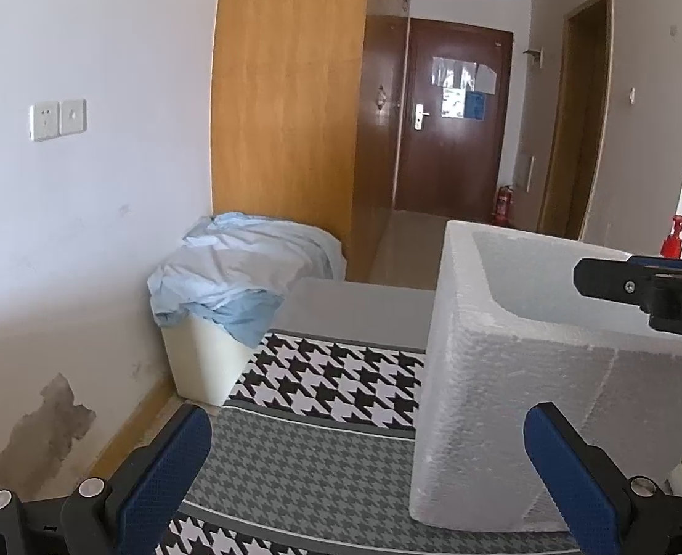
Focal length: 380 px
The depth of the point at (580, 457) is 0.07 metres.
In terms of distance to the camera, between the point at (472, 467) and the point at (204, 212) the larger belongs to the point at (204, 212).
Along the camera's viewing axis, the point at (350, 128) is 1.30 metres out.
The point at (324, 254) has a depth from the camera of 1.34 metres.
